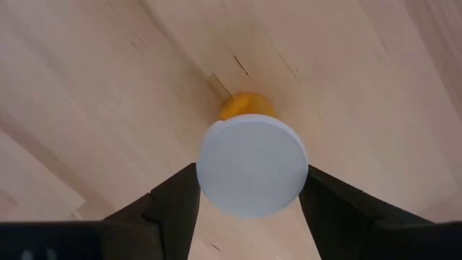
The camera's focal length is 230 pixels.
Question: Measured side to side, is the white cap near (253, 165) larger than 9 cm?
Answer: Nope.

